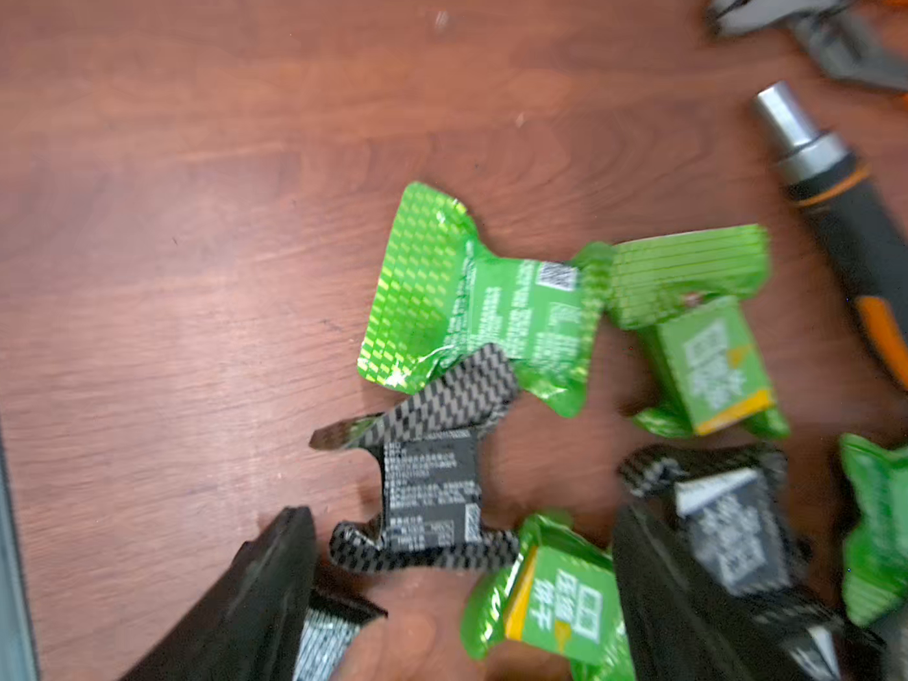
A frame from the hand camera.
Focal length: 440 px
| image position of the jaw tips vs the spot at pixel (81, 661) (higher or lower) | Higher. |
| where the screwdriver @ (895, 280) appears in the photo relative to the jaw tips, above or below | Above. |
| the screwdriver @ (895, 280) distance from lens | 0.159 m. |
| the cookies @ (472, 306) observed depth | 0.154 m. |
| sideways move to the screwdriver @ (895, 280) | Right: 0.154 m. |
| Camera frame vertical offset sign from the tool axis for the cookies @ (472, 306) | Up. |
